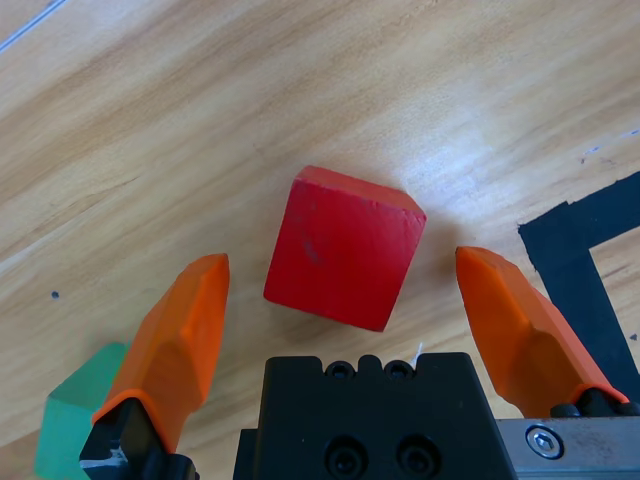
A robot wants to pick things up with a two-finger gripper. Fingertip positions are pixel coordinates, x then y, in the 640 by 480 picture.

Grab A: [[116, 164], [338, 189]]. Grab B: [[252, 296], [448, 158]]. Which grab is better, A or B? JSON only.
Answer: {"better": "B", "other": "finger_hits_object"}

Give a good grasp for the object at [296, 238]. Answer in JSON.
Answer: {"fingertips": [[261, 209], [424, 258]]}

